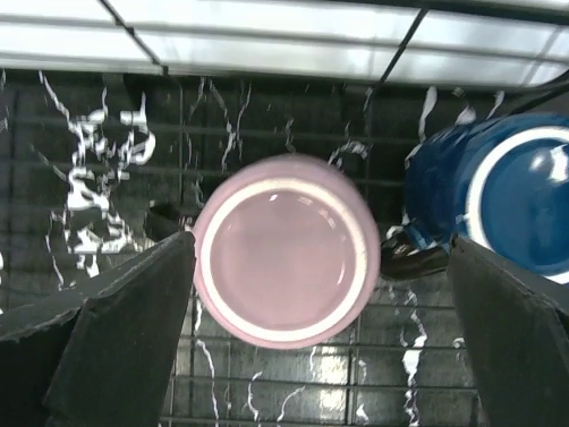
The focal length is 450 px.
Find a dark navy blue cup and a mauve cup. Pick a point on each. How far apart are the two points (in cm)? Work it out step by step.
Dark navy blue cup: at (526, 184), depth ~ 19.3 cm
Mauve cup: at (287, 235), depth ~ 18.8 cm
Offset in the image plane ~ 10.6 cm
Depth offset = 19.3 - 18.8 = 0.5 cm
Total distance = sqrt(offset in the image plane**2 + depth offset**2) = sqrt(10.6**2 + 0.5**2) = 10.6 cm
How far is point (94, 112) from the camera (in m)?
0.29
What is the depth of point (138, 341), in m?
0.11
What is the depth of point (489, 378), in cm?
11.3
